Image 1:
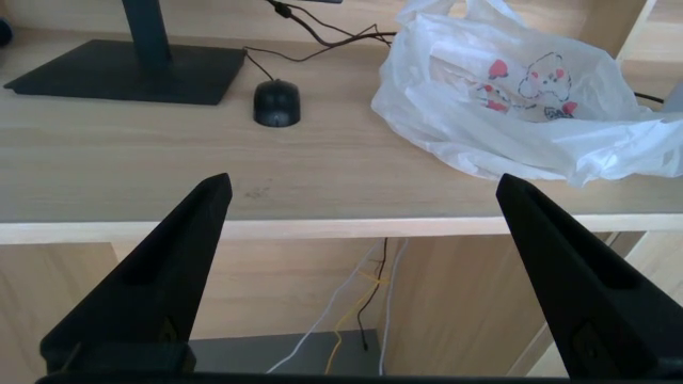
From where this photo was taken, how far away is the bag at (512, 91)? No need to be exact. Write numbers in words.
nineteen inches

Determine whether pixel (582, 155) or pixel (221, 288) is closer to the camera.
pixel (582, 155)

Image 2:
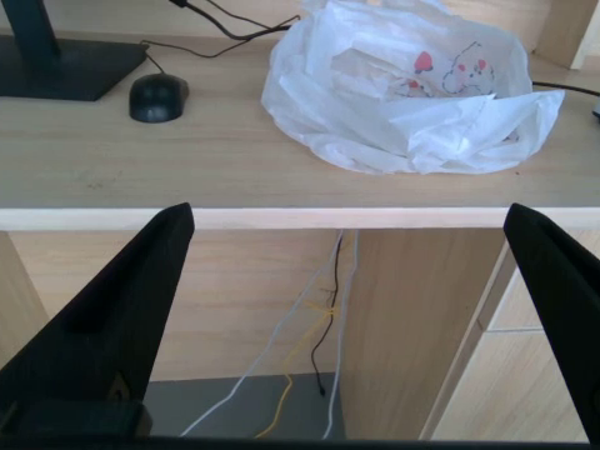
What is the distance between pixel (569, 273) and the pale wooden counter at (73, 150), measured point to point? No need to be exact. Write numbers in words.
fifteen inches

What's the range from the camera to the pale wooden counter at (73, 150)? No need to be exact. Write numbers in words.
fourteen inches

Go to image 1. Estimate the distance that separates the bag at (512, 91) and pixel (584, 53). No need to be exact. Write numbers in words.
four inches

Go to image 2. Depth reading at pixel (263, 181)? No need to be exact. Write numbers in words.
thirteen inches

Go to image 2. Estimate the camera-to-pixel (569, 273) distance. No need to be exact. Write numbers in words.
four inches

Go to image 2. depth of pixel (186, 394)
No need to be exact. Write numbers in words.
forty-five inches

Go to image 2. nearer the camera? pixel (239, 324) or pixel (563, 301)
pixel (563, 301)

